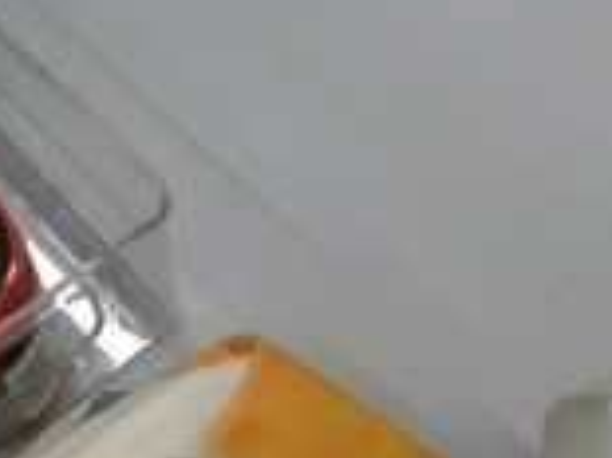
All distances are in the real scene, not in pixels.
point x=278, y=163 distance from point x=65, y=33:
12.5 cm
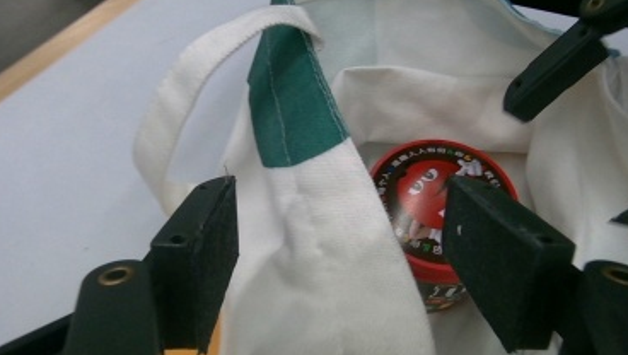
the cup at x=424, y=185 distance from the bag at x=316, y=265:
6.8 cm
